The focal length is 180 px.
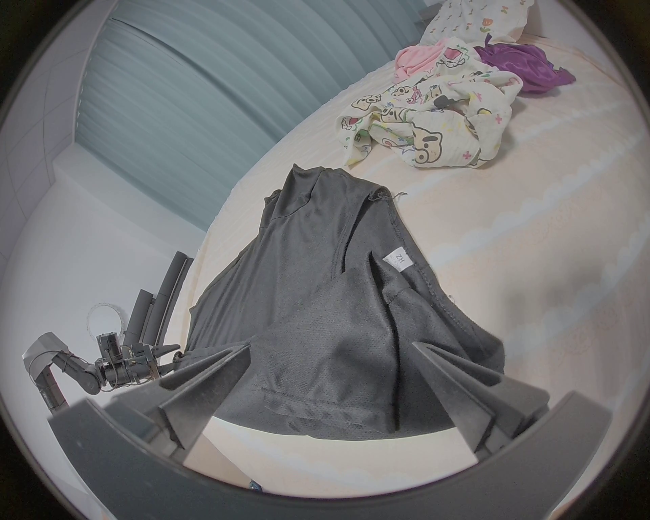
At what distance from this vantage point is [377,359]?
0.105m

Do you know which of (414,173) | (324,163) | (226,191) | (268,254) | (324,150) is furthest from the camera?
(226,191)

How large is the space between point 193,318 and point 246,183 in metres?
0.780

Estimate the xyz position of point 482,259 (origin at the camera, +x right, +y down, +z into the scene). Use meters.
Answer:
(0.112, -0.001, 0.098)

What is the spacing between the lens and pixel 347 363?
11.3 cm

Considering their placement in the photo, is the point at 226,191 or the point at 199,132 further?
the point at 226,191

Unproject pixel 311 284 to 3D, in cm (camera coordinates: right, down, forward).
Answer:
(-1.3, 2.7, 18.7)

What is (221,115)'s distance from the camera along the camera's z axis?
1.110 m

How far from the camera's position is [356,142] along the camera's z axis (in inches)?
9.08

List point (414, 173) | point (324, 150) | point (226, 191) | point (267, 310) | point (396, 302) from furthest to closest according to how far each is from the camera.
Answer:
point (226, 191) → point (324, 150) → point (267, 310) → point (414, 173) → point (396, 302)

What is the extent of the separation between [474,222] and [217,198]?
2.402 metres

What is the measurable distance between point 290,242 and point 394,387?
8.63 inches

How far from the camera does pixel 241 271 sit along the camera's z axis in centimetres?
31.6

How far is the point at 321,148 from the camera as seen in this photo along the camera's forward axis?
397mm

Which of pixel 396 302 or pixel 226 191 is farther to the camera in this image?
pixel 226 191

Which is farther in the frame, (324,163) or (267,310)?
(324,163)

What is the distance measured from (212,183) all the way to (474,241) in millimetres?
2296

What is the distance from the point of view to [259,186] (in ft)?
2.075

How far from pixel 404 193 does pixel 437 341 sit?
0.462ft

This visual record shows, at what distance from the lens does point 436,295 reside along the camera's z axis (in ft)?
0.354

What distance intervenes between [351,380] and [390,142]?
10.45 inches

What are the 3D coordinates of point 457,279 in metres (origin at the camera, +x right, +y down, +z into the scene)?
(0.094, 0.013, 0.106)

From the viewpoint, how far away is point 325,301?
0.466ft
